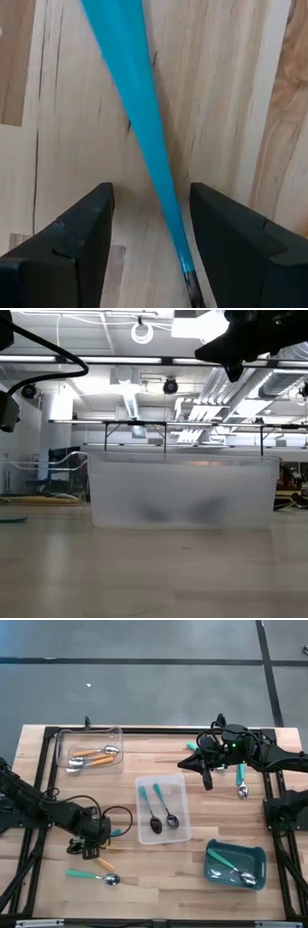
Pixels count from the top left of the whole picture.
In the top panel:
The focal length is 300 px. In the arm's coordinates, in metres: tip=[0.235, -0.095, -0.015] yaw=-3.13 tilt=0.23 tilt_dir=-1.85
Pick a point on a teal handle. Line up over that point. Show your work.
Teal handle: at (129, 80)
Going straight down, the gripper lands at: (153, 197)
Error right in the picture ~ -0.010 m
Error up in the picture ~ 0.042 m
Picture right, in the arm's axes = (cos(yaw), sin(yaw)) = (cos(-3.13), sin(-3.13)) = (-1.000, -0.012)
Picture up, in the arm's axes = (-sin(yaw), cos(yaw)) = (0.012, -1.000)
Move = error right * picture right + error up * picture up = -0.010 * (-1.000, -0.012) + 0.042 * (0.012, -1.000) = (0.011, -0.042) m
Target = tip + move = (0.235, -0.095) + (0.011, -0.042) = (0.246, -0.137) m
Length of the move = sqrt(0.011**2 + (-0.042)**2) = 0.043 m
Lined up already (within 0.02 m)? 0.043 >= 0.02, so no
